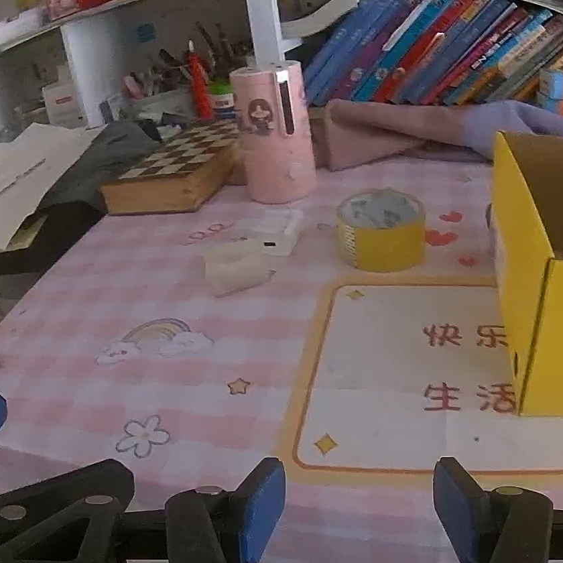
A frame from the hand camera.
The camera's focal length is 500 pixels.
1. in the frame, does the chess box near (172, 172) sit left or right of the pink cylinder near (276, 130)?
left
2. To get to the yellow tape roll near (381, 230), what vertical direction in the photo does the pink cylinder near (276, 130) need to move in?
down
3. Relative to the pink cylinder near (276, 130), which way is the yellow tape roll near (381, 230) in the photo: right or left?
right
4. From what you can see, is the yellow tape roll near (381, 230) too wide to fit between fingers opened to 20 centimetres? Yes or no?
No
